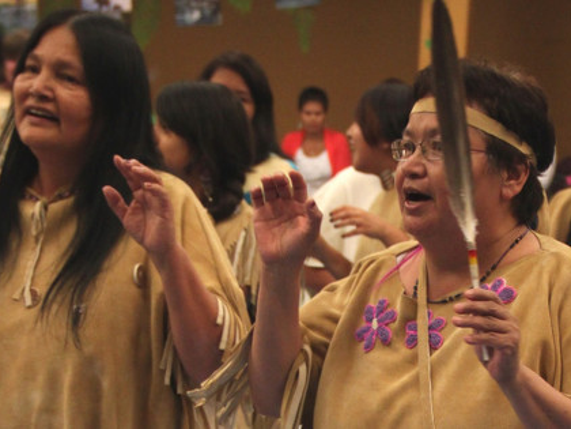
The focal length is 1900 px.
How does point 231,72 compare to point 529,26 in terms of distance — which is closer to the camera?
point 231,72

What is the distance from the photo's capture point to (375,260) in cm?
453

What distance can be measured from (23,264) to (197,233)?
0.47 meters

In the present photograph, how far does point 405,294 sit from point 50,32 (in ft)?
4.50

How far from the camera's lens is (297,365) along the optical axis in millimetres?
4318

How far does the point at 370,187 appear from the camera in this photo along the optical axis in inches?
342

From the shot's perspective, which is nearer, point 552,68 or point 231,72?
point 231,72

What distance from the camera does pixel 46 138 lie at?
4.94 meters

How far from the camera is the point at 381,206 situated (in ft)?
27.3

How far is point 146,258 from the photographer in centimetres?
485

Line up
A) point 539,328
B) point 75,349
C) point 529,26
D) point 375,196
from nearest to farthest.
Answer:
point 539,328 → point 75,349 → point 375,196 → point 529,26

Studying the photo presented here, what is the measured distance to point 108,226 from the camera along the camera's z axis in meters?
4.91

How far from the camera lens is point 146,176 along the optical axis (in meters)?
4.43

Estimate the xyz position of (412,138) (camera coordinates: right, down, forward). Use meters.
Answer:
(0.28, -0.17, 4.21)

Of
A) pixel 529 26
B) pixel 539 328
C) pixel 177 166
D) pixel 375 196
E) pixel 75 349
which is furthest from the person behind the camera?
pixel 529 26

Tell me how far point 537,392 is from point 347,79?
18.9 meters

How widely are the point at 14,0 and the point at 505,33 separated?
548 cm

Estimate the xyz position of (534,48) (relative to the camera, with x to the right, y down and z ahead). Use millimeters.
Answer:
(2905, -1932, 22144)

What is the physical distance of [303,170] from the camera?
669 inches

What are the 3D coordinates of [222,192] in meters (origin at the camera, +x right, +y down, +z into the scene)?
(-0.24, -0.08, 7.28)

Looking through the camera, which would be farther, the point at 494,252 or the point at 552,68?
the point at 552,68

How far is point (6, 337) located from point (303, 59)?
18.1 m

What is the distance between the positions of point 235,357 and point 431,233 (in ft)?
2.10
